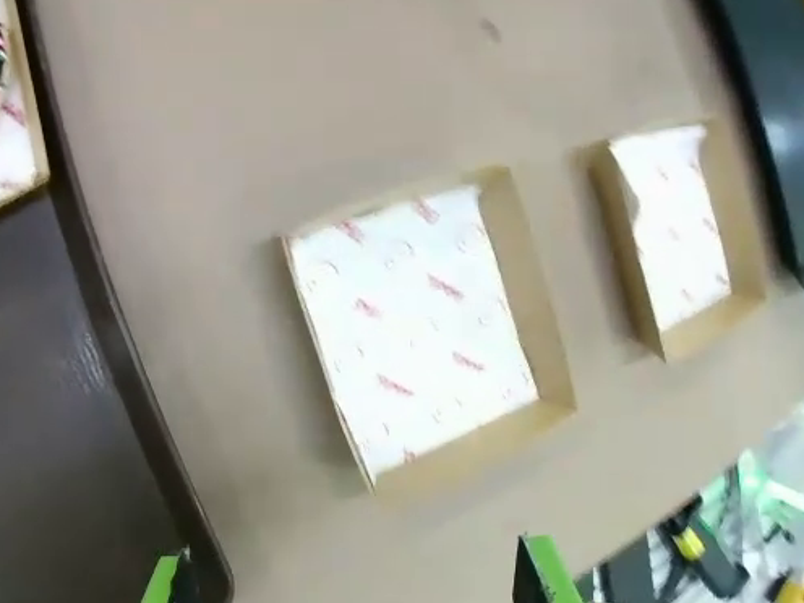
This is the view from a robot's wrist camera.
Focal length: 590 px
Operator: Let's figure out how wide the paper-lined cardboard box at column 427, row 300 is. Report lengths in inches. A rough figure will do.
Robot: The paper-lined cardboard box at column 427, row 300: about 5 in.
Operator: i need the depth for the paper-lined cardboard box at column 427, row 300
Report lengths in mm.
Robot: Its depth is about 318 mm.
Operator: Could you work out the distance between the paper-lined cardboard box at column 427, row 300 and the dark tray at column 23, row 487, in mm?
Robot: It's about 236 mm.
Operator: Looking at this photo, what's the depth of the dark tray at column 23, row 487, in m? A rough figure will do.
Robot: Its depth is about 0.26 m.
